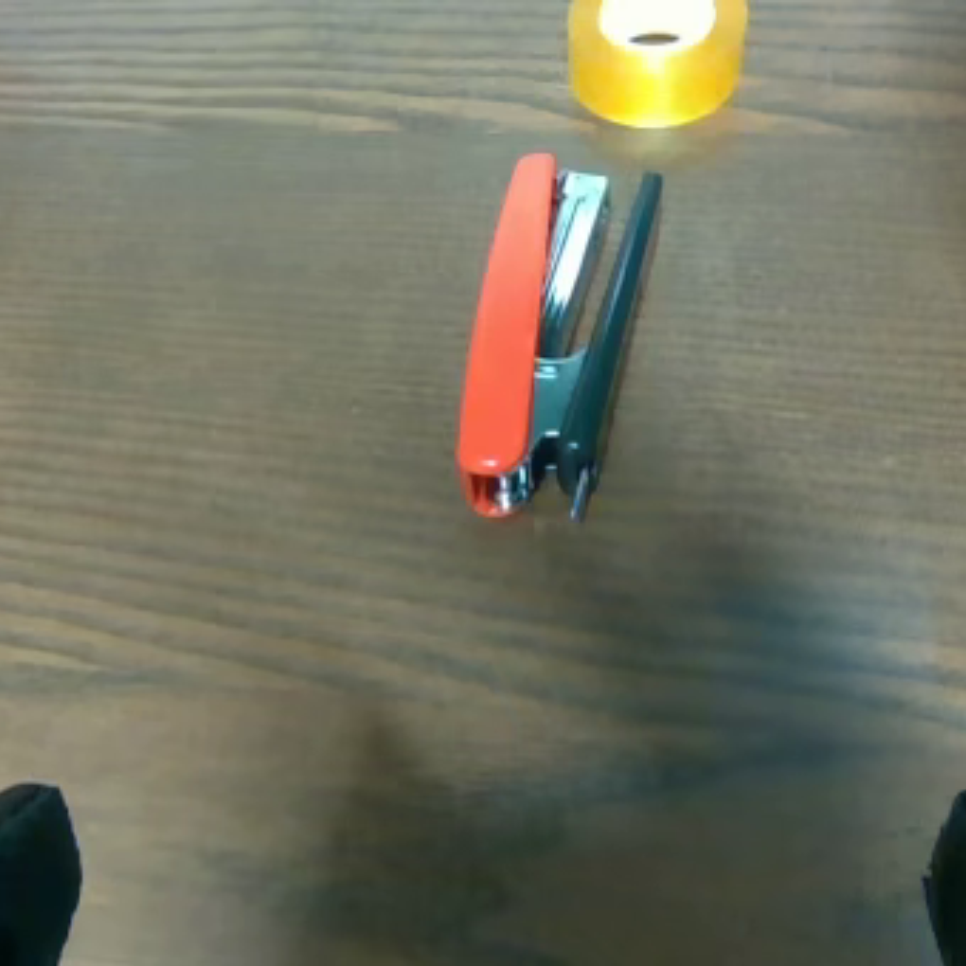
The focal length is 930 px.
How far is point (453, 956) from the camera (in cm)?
16.8
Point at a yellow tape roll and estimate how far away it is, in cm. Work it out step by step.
Pixel: (654, 46)
Edges: (569, 63), (740, 63)
Apparent size = 740 - 569 = 171 px
Real size ≈ 5.0 cm
Depth = focal length × real size / apparent size = 930 × 5.0 / 171 = 27.2 cm
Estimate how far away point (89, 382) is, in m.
0.247
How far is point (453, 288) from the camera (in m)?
0.250
